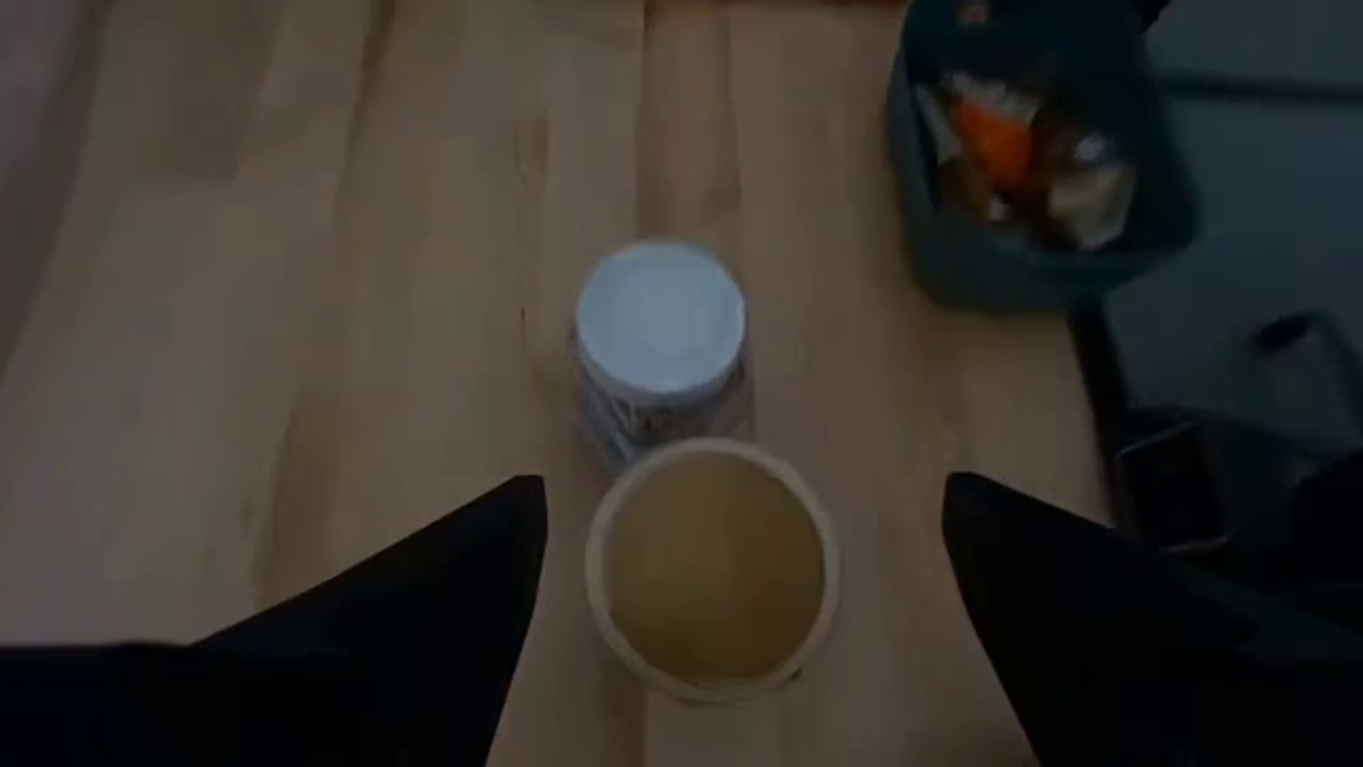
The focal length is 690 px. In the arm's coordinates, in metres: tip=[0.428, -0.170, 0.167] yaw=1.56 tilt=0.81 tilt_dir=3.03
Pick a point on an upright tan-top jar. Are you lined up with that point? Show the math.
Upright tan-top jar: pixel (710, 565)
Where the gripper would land if lowered straight down: (707, 576)
Error right in the image ≈ 0.000 m
Error up in the image ≈ 0.002 m
Image right, in the arm's axes = (cos(yaw), sin(yaw)) = (cos(1.56), sin(1.56)) = (0.011, 1.000)
Image up, in the arm's axes = (-sin(yaw), cos(yaw)) = (-1.000, 0.011)
Move = error right · image right + error up · image up = 0.000 · (0.011, 1.000) + 0.002 · (-1.000, 0.011) = (-0.002, 0.000) m
New position = tip + move = (0.428, -0.170) + (-0.002, 0.000) = (0.426, -0.170) m
Distance to move = √((-0.002)² + 0.000²) = 0.002 m
Lined up (within 0.02 m)? 0.002 < 0.02, so yes
